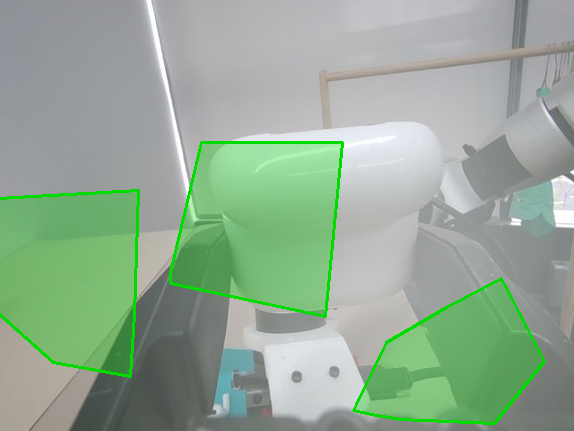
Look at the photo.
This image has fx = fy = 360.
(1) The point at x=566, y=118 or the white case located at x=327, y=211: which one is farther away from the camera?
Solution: It's the point at x=566, y=118.
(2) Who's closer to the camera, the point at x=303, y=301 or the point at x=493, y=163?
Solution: The point at x=303, y=301 is in front.
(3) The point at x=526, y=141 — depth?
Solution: Estimated at 290 mm.
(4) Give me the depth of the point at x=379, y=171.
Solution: I'd estimate 75 mm.
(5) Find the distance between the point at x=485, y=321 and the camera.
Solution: Approximately 62 mm.
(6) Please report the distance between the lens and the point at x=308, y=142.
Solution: It's 79 mm away.
